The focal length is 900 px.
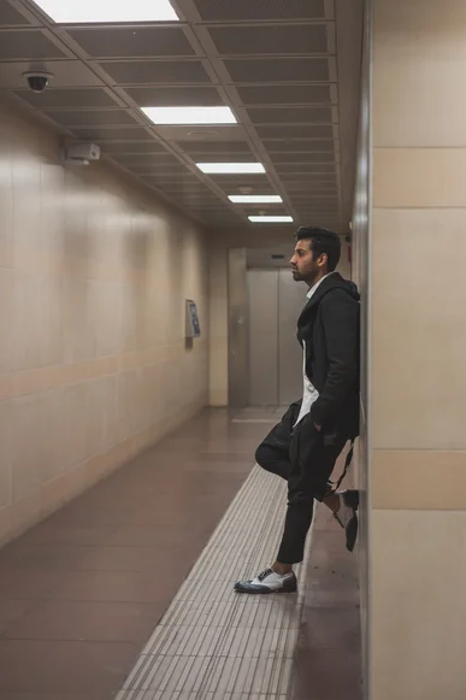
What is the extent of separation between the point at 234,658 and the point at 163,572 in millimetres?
1284

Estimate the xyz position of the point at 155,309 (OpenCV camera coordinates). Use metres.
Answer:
(-0.86, -0.45, 9.97)

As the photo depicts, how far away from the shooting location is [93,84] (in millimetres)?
5155

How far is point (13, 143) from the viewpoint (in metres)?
5.59

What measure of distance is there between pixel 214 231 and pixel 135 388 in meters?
5.48

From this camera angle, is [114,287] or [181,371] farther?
[181,371]

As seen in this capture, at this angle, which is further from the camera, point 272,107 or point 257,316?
point 257,316

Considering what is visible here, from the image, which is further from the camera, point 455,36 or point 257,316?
point 257,316

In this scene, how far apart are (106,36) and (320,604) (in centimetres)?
291

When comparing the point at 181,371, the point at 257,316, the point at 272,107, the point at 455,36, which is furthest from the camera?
the point at 257,316

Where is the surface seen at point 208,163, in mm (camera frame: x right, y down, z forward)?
(-207, -1607, 7724)

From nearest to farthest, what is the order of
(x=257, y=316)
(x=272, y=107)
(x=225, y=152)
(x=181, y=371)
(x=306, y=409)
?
(x=306, y=409) → (x=272, y=107) → (x=225, y=152) → (x=181, y=371) → (x=257, y=316)

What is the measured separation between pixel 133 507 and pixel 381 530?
157 inches

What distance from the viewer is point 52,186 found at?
6.29 meters

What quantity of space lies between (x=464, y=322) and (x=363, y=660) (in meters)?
1.49

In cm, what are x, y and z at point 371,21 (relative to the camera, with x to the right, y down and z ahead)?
(42, -100, 271)

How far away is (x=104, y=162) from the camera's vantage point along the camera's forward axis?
7.67m

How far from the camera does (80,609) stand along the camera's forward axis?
4.26 meters

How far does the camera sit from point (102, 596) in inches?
175

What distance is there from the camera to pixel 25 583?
468cm

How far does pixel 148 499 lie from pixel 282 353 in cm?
809

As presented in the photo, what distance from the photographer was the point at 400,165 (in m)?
2.73

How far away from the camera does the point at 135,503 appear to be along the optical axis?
6.70m
